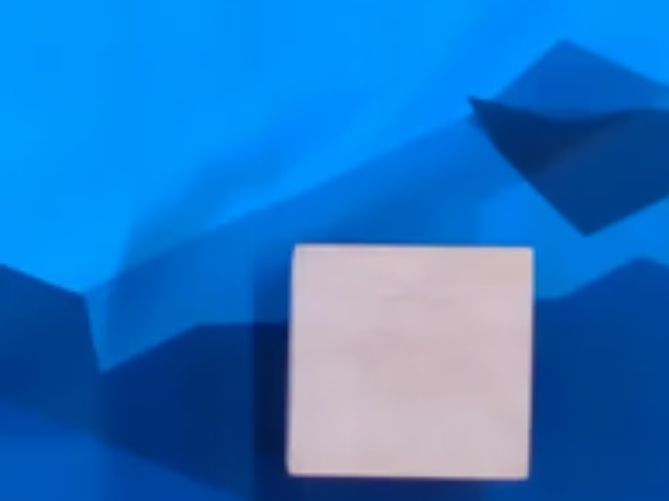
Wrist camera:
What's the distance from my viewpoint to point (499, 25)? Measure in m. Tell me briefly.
Point (499, 25) has a depth from the camera of 0.454 meters.

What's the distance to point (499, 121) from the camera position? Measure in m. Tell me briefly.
In camera coordinates, point (499, 121) has a depth of 0.452 meters.

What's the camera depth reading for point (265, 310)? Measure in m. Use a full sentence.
Seen from the camera, point (265, 310) lies at a depth of 0.445 meters.

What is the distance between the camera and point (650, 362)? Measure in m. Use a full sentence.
The estimated depth of point (650, 362) from the camera is 0.449 meters.

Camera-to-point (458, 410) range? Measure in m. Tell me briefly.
Judging by eye, point (458, 410) is 0.391 meters from the camera.

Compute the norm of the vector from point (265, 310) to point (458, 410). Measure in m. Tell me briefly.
From point (265, 310) to point (458, 410) it is 0.078 meters.

